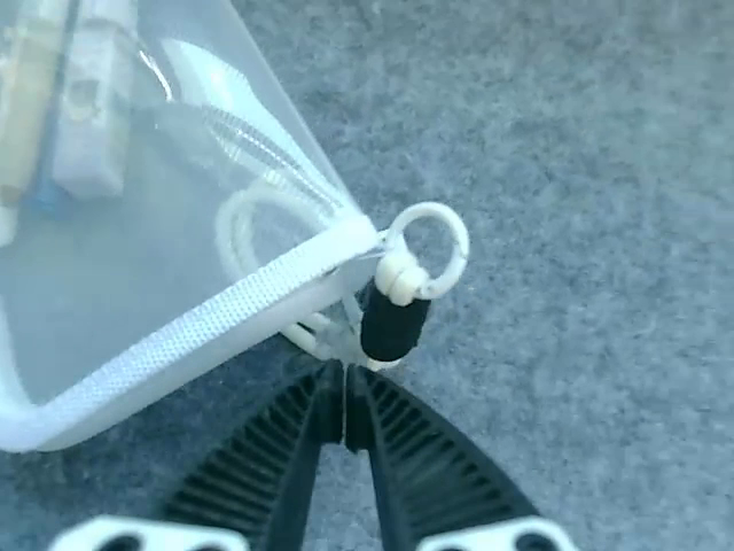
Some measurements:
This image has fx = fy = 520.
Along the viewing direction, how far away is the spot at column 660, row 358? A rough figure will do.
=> 18 cm
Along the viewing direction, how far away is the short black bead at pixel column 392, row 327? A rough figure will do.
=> 14 cm
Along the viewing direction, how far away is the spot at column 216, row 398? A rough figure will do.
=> 17 cm
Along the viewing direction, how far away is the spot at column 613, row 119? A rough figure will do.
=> 20 cm
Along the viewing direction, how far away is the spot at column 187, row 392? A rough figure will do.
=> 17 cm
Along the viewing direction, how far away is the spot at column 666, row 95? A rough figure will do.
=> 21 cm
